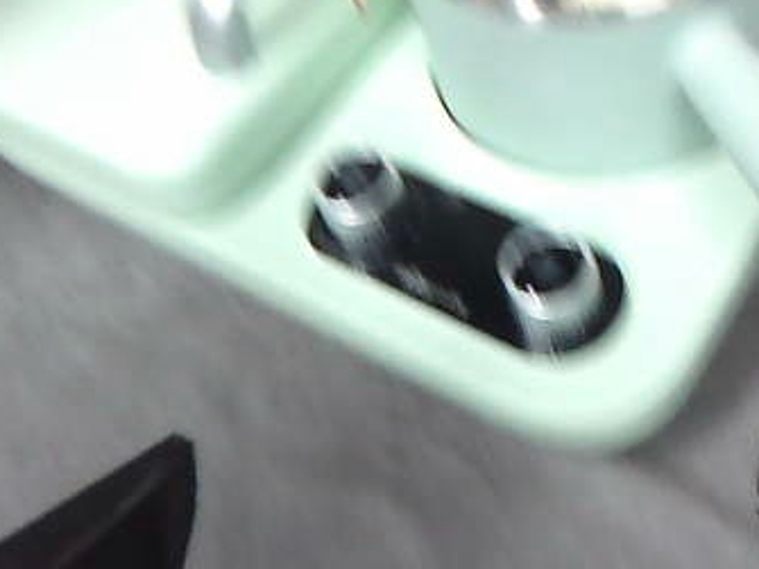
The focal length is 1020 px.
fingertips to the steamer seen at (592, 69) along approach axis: 0.235 meters
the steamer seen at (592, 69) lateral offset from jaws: right by 0.039 meters
